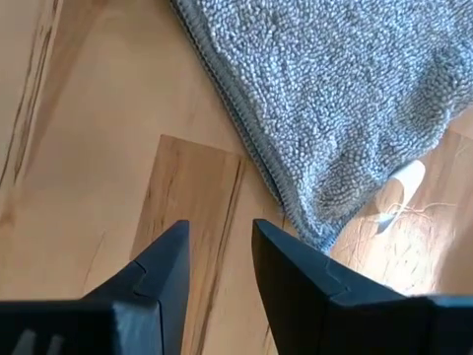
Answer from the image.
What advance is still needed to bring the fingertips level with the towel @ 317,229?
3.6 cm
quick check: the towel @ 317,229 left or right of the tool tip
right
